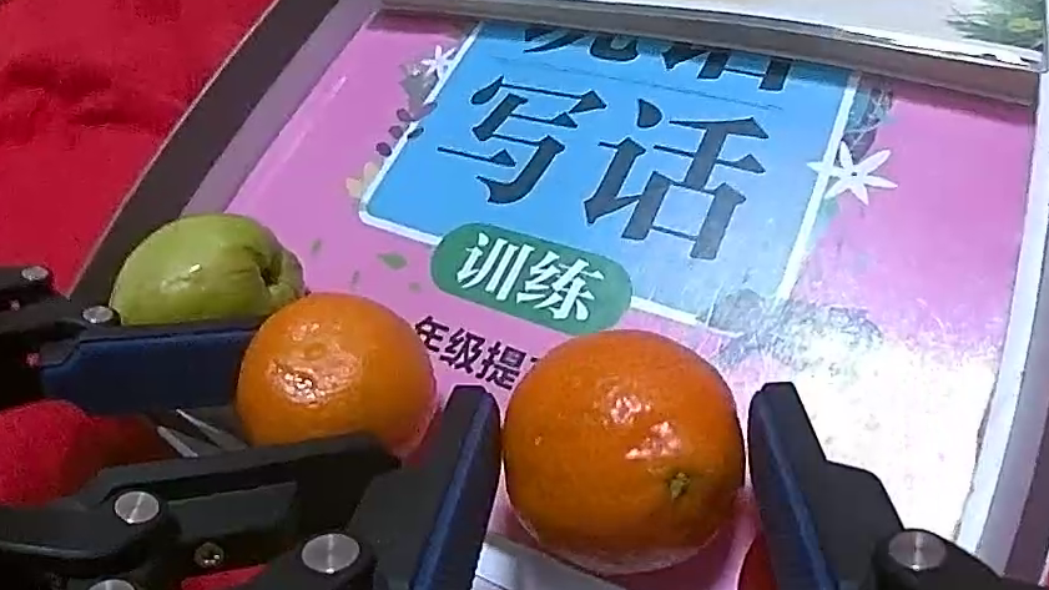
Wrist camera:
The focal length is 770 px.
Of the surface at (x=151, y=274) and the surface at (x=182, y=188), the surface at (x=182, y=188) is lower.
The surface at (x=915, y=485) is 0.0 cm above the bed.
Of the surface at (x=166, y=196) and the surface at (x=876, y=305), the surface at (x=166, y=196) is higher.
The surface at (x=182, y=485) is 6.2 cm above the bed.
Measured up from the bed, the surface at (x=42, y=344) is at 6.2 cm.
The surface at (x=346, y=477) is 4.0 cm above the bed.
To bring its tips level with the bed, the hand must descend 2.2 cm.
